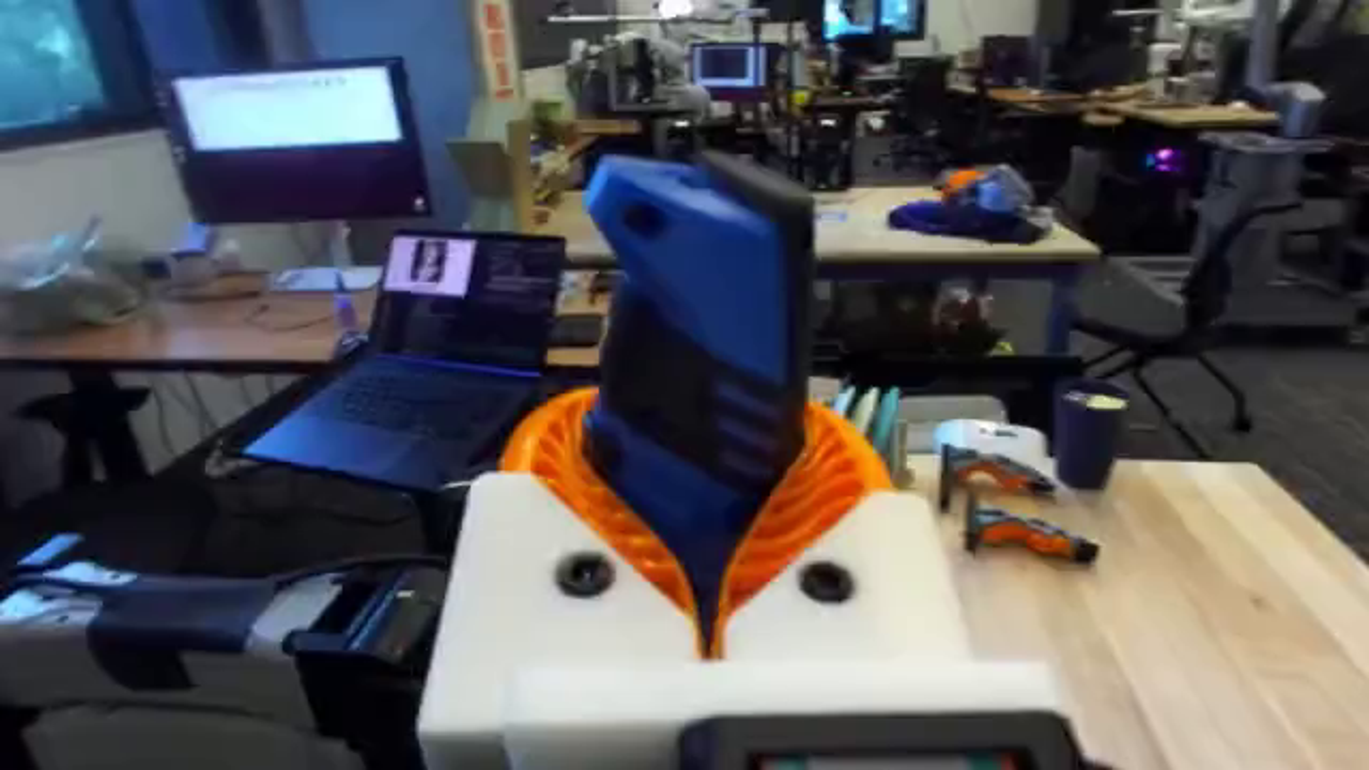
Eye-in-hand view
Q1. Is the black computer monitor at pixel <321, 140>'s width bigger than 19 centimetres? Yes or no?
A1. Yes

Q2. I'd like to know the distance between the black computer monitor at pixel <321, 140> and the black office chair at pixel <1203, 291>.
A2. Approx. 263.1 centimetres

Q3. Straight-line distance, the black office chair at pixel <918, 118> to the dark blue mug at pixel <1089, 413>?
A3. Approx. 538.6 centimetres

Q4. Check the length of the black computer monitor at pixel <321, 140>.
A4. Approx. 61.5 centimetres

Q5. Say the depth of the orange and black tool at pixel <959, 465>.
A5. Approx. 85.3 centimetres

